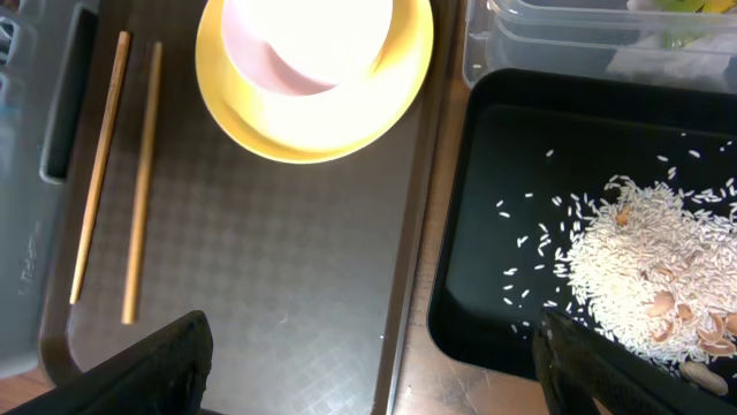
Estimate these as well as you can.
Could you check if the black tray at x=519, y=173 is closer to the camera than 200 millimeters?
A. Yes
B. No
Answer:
B. No
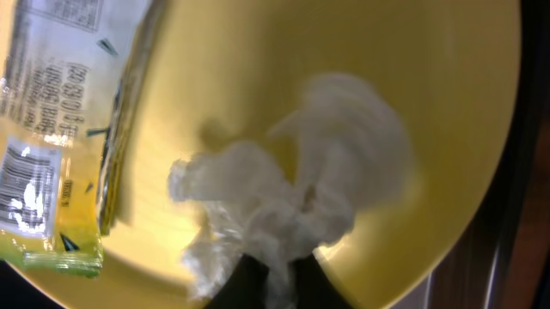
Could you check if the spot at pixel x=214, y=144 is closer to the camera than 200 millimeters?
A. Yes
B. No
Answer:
A. Yes
